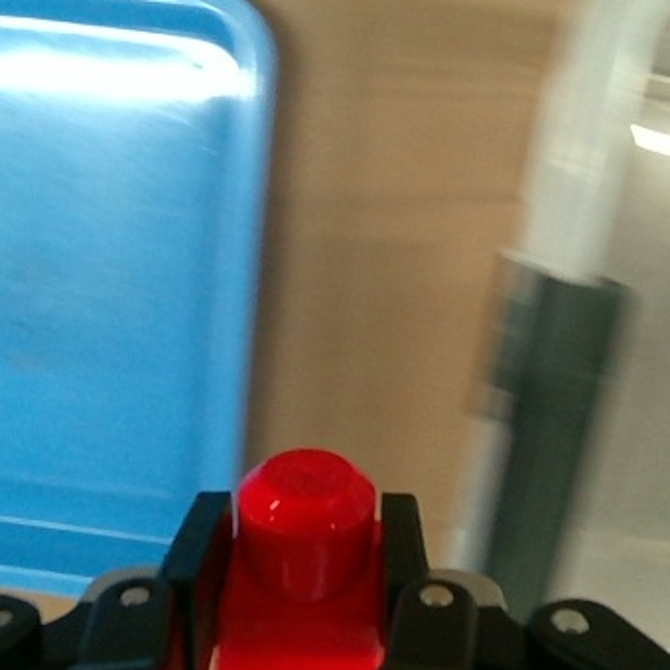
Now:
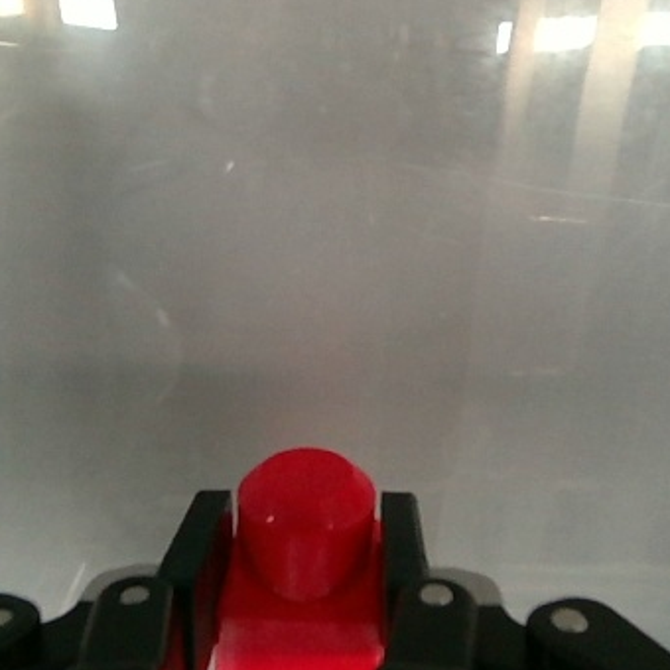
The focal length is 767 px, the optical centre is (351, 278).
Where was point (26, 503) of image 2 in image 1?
hidden
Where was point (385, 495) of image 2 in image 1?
on the gripper
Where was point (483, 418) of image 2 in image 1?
out of view
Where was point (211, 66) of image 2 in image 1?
out of view
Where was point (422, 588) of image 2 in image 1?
on the gripper
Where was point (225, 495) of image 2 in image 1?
on the gripper
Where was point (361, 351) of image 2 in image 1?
out of view
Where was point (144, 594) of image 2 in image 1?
on the gripper
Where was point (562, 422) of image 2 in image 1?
out of view
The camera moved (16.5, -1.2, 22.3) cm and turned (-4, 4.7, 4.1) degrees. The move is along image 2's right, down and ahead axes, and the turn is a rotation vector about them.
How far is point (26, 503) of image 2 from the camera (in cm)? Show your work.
Match in image 1: hidden, so can't triangulate
Depth by eye ≈ 20.1 cm
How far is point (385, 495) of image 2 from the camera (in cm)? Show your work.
Match in image 1: it moves with the camera, so can't triangulate
Depth by eye ≈ 15.7 cm
